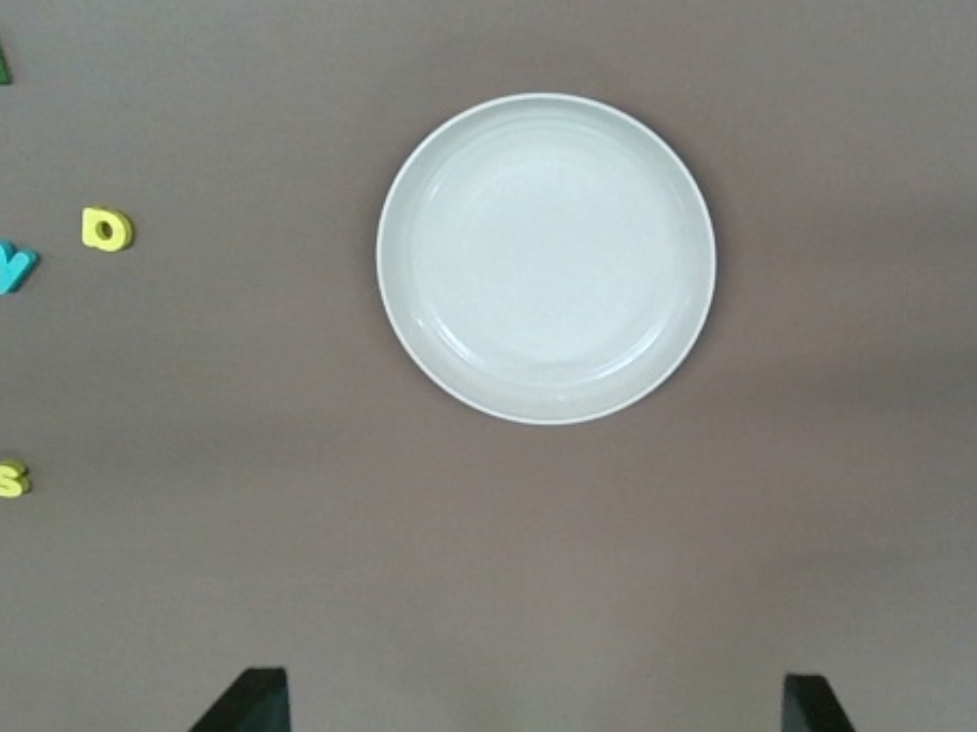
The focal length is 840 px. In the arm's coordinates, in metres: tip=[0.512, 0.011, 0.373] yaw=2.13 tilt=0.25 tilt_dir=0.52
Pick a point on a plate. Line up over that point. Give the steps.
Plate: pixel (546, 232)
Going straight down, the gripper lands at: (579, 268)
Gap right in the picture ≈ -0.019 m
Gap up in the picture ≈ 0.022 m
Picture right, in the arm's axes = (cos(yaw), sin(yaw)) = (cos(2.13), sin(2.13)) = (-0.531, 0.848)
Picture up, in the arm's axes = (-sin(yaw), cos(yaw)) = (-0.848, -0.531)
Move = gap right × picture right + gap up × picture up = -0.019 × (-0.531, 0.848) + 0.022 × (-0.848, -0.531) = (-0.009, -0.028) m
Target = tip + move = (0.512, 0.011) + (-0.009, -0.028) = (0.503, -0.017) m
Length of the move = √((-0.009)² + (-0.028)²) = 0.029 m
Lined up to begin with (within 0.02 m)? 0.029 ≥ 0.02, so no
